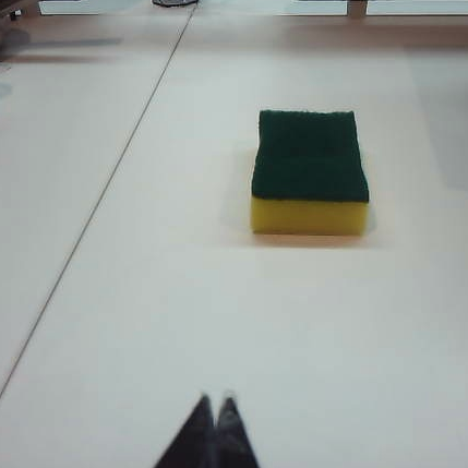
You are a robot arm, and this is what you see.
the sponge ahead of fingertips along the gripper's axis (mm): 201
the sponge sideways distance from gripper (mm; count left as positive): -34
